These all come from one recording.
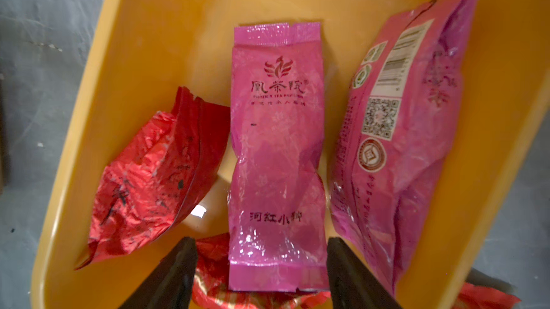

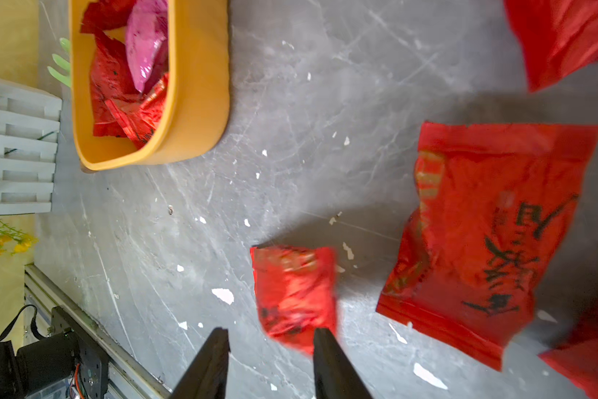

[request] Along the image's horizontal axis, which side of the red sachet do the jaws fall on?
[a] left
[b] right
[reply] [a]
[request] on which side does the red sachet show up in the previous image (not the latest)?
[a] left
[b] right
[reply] [a]
